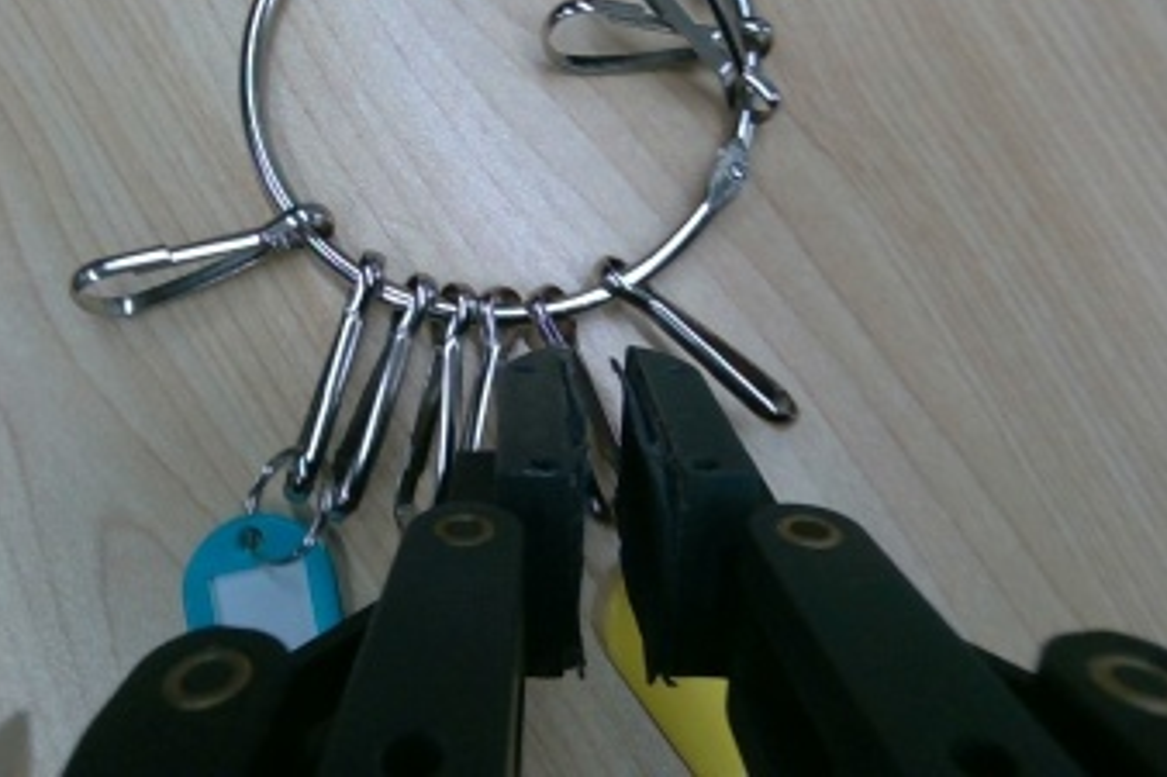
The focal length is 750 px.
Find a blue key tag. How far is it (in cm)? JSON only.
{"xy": [243, 592], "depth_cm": 10.9}
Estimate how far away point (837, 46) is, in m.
0.132
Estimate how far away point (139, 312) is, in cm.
11.4
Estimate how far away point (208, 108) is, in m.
0.120
